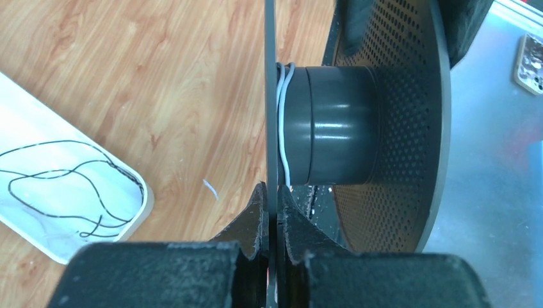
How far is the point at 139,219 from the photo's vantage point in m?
0.29

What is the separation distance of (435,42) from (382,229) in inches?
3.75

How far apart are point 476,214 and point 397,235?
0.47m

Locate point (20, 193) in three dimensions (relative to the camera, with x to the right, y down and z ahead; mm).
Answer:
(-292, 42, 312)

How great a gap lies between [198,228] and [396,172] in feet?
0.96

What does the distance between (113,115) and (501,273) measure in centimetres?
66.1

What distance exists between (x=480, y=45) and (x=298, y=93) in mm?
667

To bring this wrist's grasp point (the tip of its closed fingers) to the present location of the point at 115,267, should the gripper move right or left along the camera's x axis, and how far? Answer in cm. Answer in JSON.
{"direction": "left", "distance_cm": 1.8}

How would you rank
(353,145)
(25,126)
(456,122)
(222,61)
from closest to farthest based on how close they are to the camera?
(353,145) < (25,126) < (222,61) < (456,122)

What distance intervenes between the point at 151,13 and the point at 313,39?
10.41 inches

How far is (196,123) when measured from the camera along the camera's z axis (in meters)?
0.40

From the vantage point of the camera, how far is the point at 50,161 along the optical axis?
333 mm

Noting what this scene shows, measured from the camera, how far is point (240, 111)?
41.7 centimetres

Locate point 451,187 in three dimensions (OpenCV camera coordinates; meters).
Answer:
(0.309, 0.054, 0.487)

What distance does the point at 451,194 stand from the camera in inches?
18.98

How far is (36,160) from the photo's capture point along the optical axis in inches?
12.95

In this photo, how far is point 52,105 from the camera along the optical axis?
35.0cm

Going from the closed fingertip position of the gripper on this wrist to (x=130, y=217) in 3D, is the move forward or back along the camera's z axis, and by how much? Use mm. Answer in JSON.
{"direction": "forward", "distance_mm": 191}

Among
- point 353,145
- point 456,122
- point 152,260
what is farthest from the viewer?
point 456,122

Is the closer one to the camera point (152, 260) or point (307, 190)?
point (152, 260)

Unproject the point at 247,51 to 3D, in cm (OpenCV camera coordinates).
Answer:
(-4.7, -17.0, 44.5)

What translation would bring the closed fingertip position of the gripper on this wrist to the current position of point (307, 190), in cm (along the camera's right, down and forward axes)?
(4.7, 3.3, 26.7)

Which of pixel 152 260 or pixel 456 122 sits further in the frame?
pixel 456 122

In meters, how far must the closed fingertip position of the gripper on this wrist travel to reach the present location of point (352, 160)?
0.05

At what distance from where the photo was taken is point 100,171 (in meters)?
0.34

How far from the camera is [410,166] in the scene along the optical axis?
12.1 centimetres
